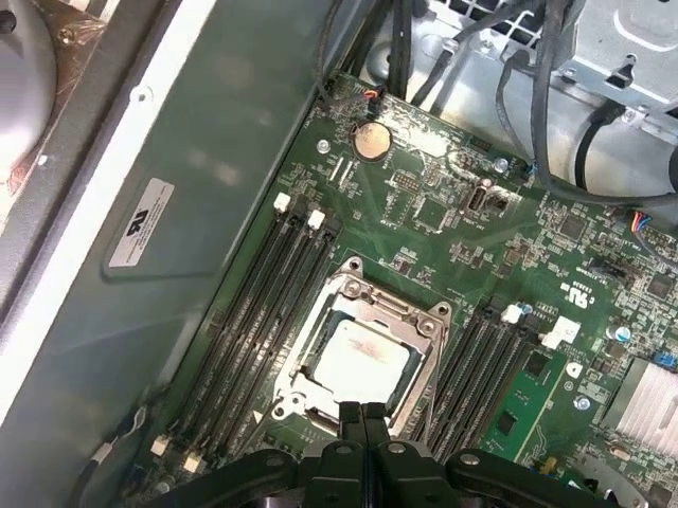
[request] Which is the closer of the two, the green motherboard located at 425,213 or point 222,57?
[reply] Point 222,57 is in front.
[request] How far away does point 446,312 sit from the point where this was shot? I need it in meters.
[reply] Depth: 0.237 m.
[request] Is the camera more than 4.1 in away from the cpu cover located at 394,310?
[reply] yes
